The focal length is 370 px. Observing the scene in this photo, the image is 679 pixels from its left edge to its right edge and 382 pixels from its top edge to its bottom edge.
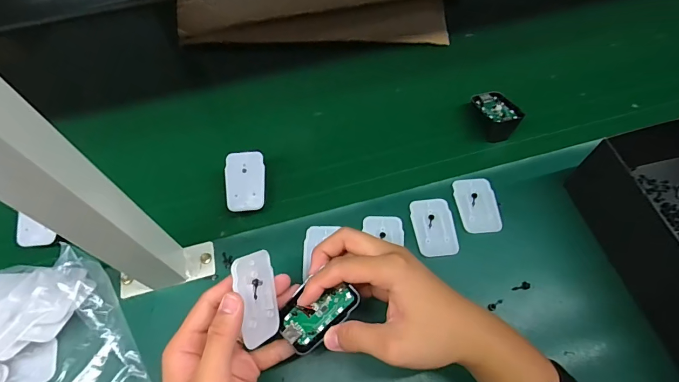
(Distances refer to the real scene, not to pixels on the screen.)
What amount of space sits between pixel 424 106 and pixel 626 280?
12.12 inches

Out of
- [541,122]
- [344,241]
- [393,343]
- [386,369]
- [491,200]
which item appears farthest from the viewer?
[541,122]

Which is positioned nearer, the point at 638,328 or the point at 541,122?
the point at 638,328

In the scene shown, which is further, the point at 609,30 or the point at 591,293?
the point at 609,30

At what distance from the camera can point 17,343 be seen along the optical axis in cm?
34.5

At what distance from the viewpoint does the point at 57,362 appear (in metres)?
0.36

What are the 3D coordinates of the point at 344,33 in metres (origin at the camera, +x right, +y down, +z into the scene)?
(0.008, -0.254, 0.603)

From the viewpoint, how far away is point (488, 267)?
1.291 ft

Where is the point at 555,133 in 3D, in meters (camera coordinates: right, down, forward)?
(0.291, -0.077, 0.504)

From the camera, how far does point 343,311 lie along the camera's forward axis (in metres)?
0.31

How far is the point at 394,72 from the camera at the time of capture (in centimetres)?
56.7

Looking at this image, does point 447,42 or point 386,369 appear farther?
point 447,42

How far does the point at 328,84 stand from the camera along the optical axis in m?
0.55

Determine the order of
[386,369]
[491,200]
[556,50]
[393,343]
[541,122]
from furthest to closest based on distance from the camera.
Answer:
[556,50]
[541,122]
[491,200]
[386,369]
[393,343]

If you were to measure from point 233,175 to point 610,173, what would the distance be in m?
0.40

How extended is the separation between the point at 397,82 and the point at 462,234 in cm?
25.9

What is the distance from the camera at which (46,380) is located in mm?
355

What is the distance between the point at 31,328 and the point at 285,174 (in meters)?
0.29

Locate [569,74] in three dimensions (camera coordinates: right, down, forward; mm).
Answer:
(348, -177, 567)

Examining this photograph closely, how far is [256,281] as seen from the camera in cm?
29.4

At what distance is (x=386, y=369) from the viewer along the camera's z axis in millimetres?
354

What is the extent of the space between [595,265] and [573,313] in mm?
55

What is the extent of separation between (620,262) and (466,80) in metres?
0.31
